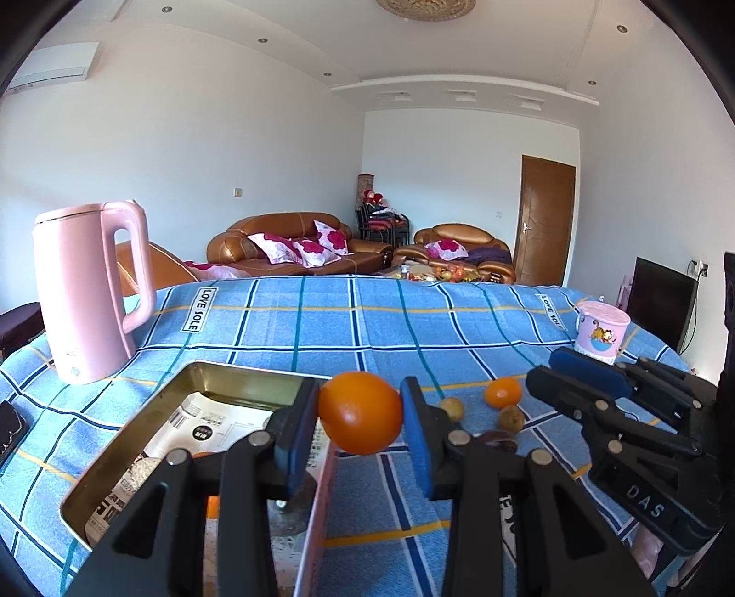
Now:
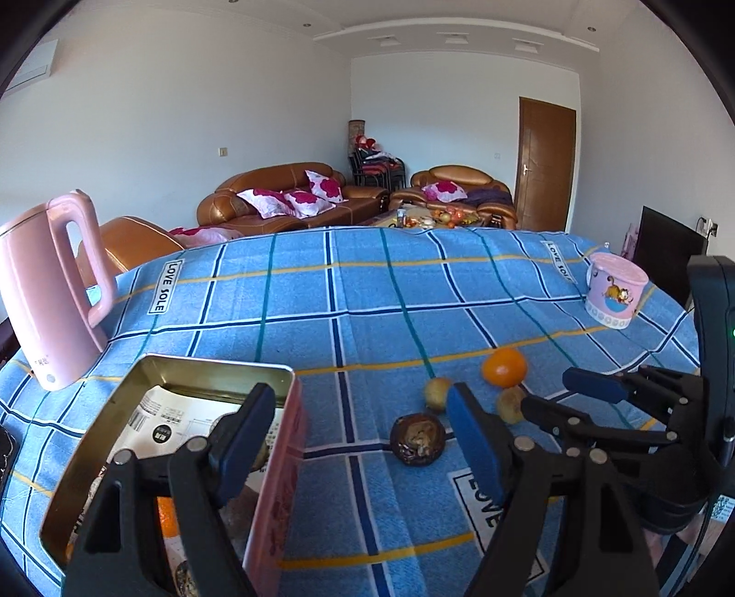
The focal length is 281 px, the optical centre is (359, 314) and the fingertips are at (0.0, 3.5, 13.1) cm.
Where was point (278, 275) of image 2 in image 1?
[307, 312]
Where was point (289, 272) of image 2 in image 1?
[318, 310]
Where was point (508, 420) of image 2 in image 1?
[506, 430]
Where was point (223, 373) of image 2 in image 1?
[270, 383]
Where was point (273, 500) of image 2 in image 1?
[325, 489]
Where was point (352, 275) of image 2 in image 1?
[373, 317]
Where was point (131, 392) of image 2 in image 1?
[175, 393]
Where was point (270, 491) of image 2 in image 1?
[324, 482]
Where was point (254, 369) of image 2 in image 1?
[302, 380]
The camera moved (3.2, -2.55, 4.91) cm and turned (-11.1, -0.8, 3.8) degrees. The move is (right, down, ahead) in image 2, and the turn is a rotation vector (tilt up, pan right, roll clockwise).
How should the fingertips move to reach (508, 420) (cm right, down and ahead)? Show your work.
Same point in image 1: (506, 430)
Lens distortion: too large to triangulate
Depth by eye ≈ 17.9 cm
Right of the camera ≈ 11.2 cm
Down from the camera ≈ 8.0 cm
From the fingertips = (right, down, depth) − fingertips = (11.2, 8.0, 17.9) − (0.0, 3.5, 13.1) = (11.2, 4.5, 4.8) cm
Between the fingers? no
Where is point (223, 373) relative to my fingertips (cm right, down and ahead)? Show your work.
Same point in image 1: (270, 383)
Lens distortion: too large to triangulate
Depth by eye ≈ 19.2 cm
Right of the camera ≈ -10.3 cm
Down from the camera ≈ 4.5 cm
From the fingertips = (right, down, depth) − fingertips = (-10.3, 4.5, 19.2) − (0.0, 3.5, 13.1) = (-10.3, 1.0, 6.1) cm
Between the fingers? no
